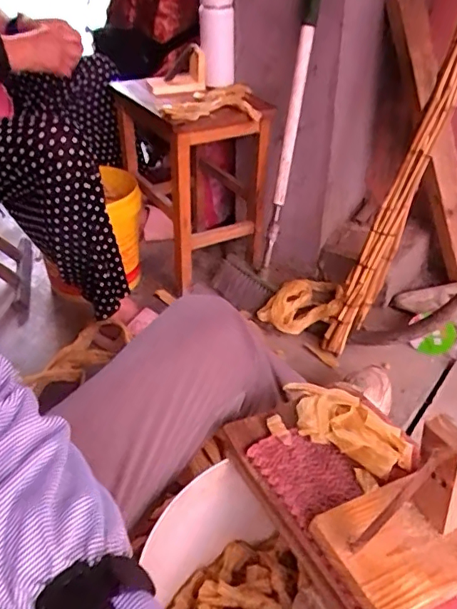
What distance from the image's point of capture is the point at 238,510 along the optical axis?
0.58m

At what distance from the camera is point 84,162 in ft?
2.79

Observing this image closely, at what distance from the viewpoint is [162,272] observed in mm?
1289

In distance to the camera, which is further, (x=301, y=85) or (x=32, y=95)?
(x=32, y=95)

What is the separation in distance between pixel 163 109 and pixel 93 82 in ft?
0.99

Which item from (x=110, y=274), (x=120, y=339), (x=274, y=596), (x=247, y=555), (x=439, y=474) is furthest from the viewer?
(x=120, y=339)

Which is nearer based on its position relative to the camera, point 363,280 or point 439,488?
point 439,488

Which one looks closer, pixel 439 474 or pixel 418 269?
pixel 439 474

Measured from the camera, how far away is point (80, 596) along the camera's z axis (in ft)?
0.87

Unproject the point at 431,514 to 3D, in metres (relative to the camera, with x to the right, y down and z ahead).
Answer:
(0.158, 0.163, 0.418)

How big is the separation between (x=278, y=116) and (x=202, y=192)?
35.8 centimetres

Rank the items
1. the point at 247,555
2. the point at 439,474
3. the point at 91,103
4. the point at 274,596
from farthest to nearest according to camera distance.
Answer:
the point at 91,103, the point at 247,555, the point at 274,596, the point at 439,474

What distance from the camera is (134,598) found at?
0.27 metres

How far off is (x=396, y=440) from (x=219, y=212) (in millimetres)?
1011

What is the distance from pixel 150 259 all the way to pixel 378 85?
2.176ft

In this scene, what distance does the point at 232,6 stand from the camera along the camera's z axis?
103.2 cm

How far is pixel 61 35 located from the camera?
0.91 meters

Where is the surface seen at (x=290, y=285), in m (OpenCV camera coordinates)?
(0.135, -0.041, 1.171)

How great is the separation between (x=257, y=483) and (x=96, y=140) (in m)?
1.00

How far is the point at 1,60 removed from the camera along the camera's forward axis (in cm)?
86.8

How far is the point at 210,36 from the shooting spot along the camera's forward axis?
42.18 inches

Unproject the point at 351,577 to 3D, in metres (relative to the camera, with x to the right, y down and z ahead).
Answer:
(0.090, 0.200, 0.394)

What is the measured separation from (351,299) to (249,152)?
392mm
